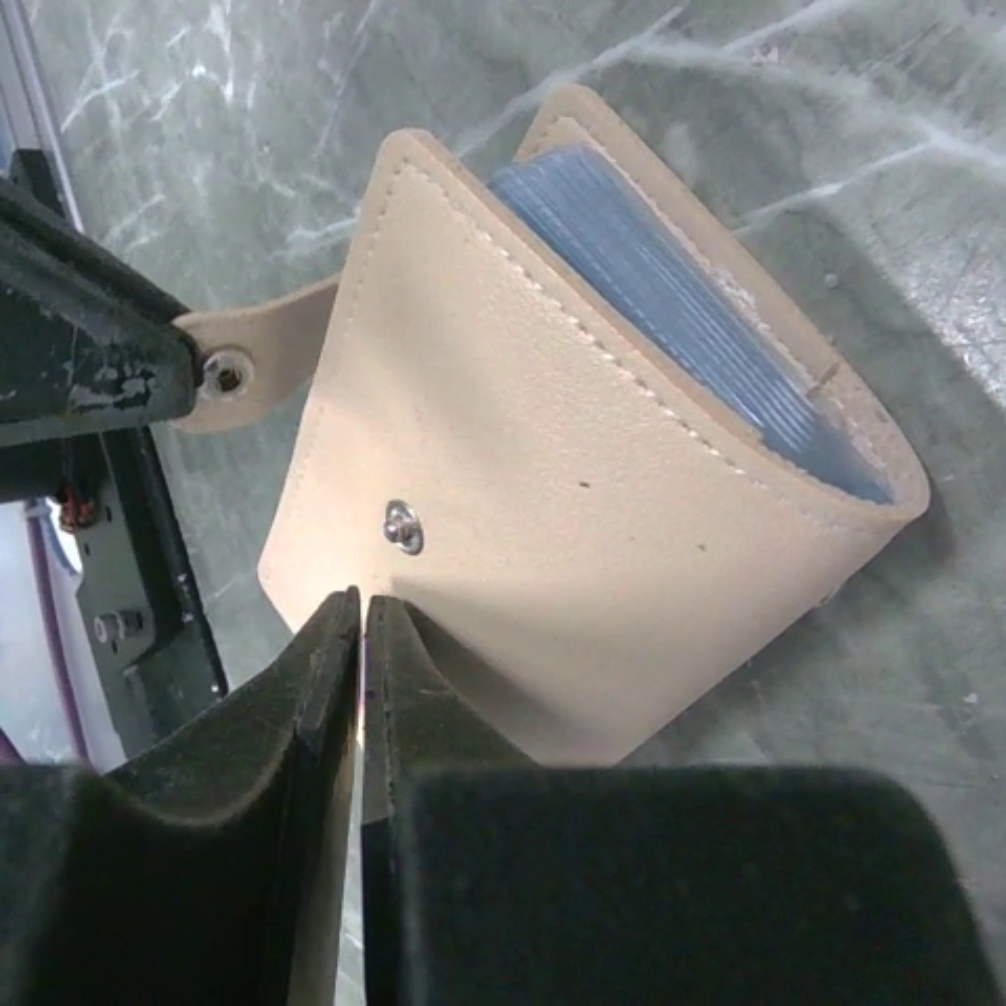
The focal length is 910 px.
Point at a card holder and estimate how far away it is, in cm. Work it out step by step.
Pixel: (533, 487)
Opposite edges: (351, 255), (730, 672)
Span in the image = sqrt((730 - 351)^2 + (672 - 255)^2) = 563 px
Physical span ≈ 7.2 cm
Depth = focal length * physical span / span in the image = 910 * 7.2 / 563 = 11.6 cm
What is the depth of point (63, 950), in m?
0.032
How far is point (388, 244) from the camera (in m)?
0.117
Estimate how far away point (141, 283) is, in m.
0.133
